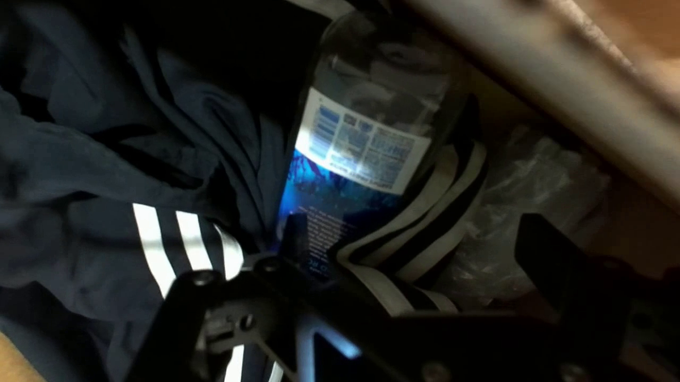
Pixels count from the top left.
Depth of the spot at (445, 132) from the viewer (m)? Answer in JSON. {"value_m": 0.152}
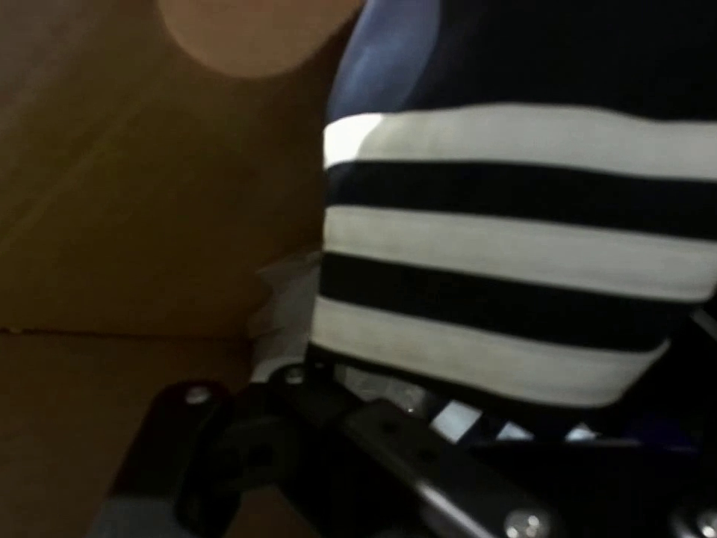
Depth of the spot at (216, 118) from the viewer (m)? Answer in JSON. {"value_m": 0.136}
